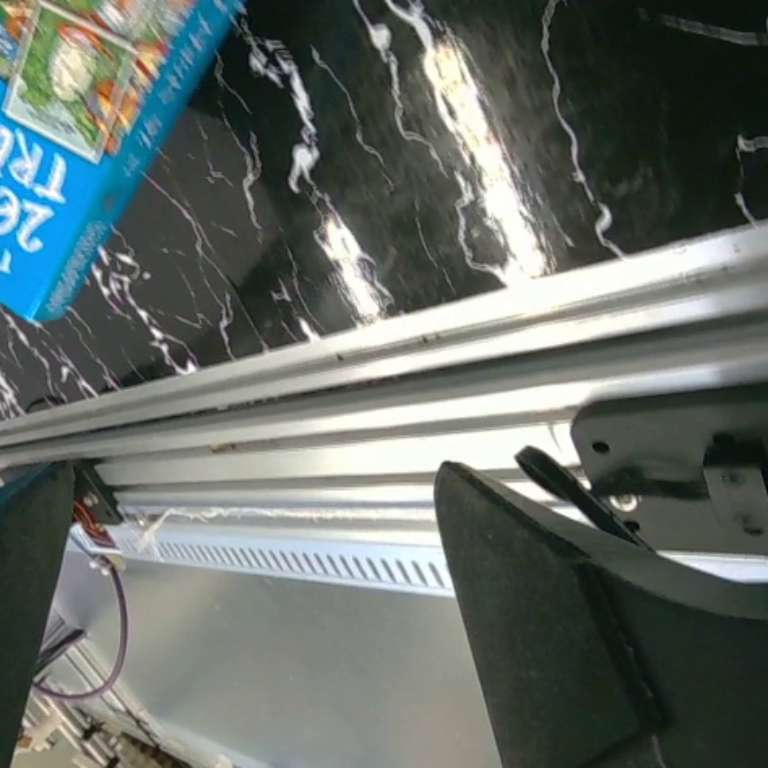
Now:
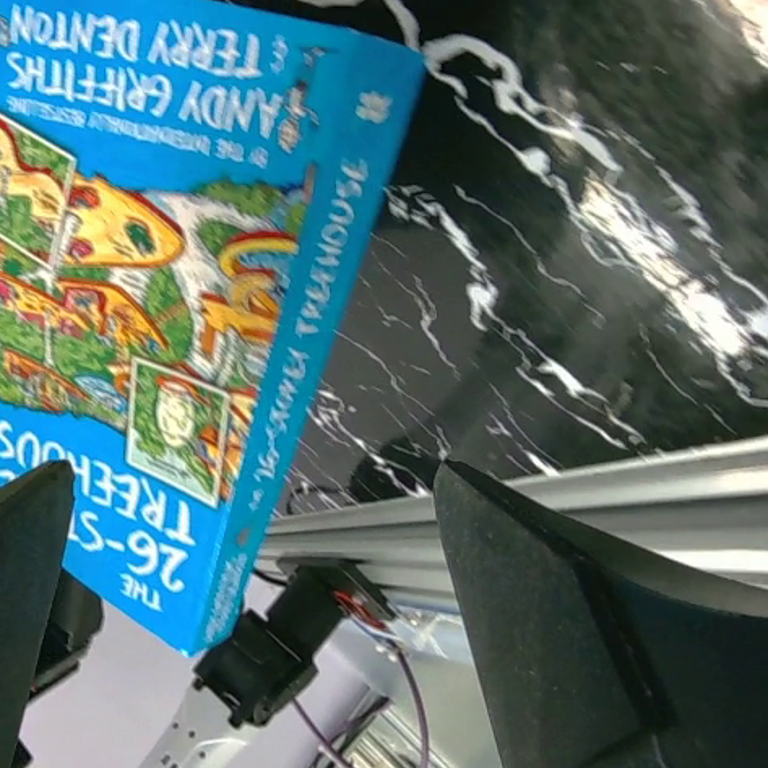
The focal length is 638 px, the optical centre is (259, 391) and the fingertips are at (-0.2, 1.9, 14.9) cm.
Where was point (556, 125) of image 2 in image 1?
[403, 8]
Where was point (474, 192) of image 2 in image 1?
[326, 57]
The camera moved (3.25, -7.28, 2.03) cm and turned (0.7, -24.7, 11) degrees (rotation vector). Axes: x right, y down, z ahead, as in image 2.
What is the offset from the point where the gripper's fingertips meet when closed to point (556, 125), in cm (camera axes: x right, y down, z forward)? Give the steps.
Same point in image 1: (403, 8)
Lens distortion: small
With the camera's turn undone = (403, 8) rotated by (-0.7, 24.7, -11) degrees = (642, -107)
Disparity in y = -107 − 125 = -232 px
Pixels from centre = -107 − 391 = -498 px
Depth = (focal length × move down − pixels from centre × move ahead) ÷ disparity = (638 × (-7.28) − (-498) × 2.03) ÷ (-232) = (-4644.64 − (-1010.94)) ÷ (-232) = -3633.7 ÷ (-232) = 15.7 cm
Right of the camera = (x − centre x) × depth ÷ focal length = (556 − 259) × 15.7 ÷ 638 = 7.3 cm
Down from the camera = (y − centre y) × depth ÷ focal length = (125 − 391) × 15.7 ÷ 638 = -6.5 cm
From the fingertips = (right, down, depth) − fingertips = (7.3, -6.5, 15.7) − (-0.2, 1.9, 14.9) = (7.5, -8.4, 0.8) cm
If I closed now, would that point be between the fingertips? no
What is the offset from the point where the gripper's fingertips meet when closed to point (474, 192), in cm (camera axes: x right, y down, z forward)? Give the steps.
Same point in image 1: (326, 57)
Lens distortion: small
With the camera's turn undone = (326, 57) rotated by (-0.7, 24.7, -11) degrees = (555, -11)
Disparity in y = -11 − 192 = -203 px
Pixels from centre = -11 − 391 = -402 px
Depth = (focal length × move down − pixels from centre × move ahead) ÷ disparity = (638 × (-7.28) − (-402) × 2.03) ÷ (-203) = (-4644.64 − (-816.06)) ÷ (-203) = -3828.58 ÷ (-203) = 18.9 cm
Right of the camera = (x − centre x) × depth ÷ focal length = (474 − 259) × 18.9 ÷ 638 = 6.4 cm
Down from the camera = (y − centre y) × depth ÷ focal length = (192 − 391) × 18.9 ÷ 638 = -5.9 cm
From the fingertips = (right, down, depth) − fingertips = (6.4, -5.9, 18.9) − (-0.2, 1.9, 14.9) = (6.6, -7.8, 4.0) cm
If I closed now, would that point be between the fingertips? no
